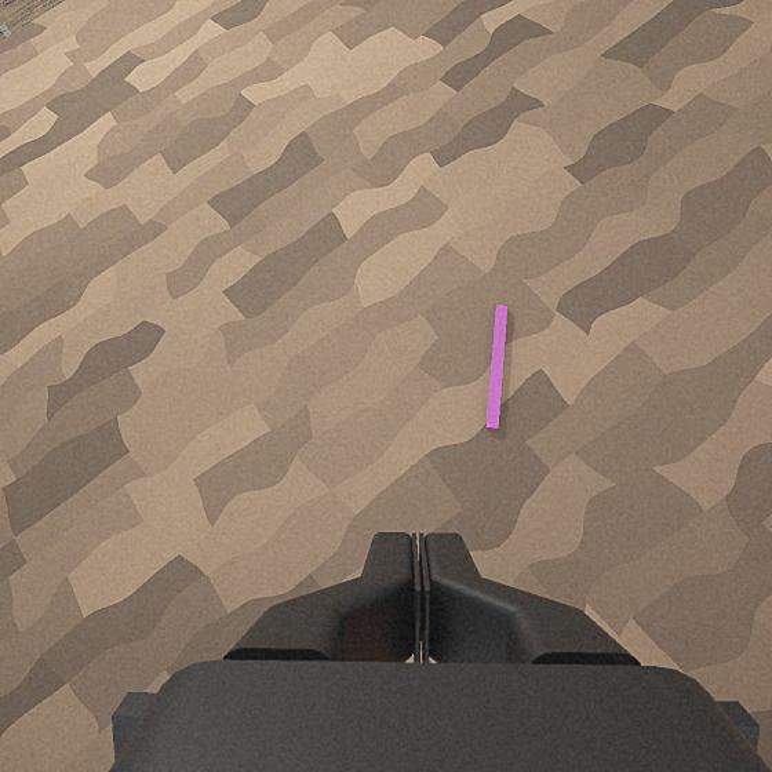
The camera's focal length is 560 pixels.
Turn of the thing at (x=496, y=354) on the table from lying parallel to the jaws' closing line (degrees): 82
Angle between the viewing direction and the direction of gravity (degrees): 24
